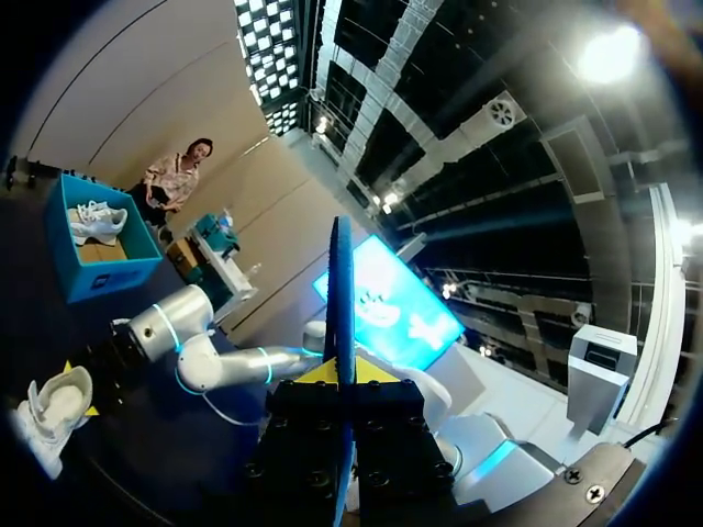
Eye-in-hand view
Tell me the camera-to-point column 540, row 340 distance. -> 413 centimetres
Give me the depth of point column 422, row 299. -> 162 centimetres
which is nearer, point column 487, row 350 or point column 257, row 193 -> Point column 257, row 193
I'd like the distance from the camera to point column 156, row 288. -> 64 centimetres
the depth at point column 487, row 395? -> 196 centimetres
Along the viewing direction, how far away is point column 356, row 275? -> 177 centimetres
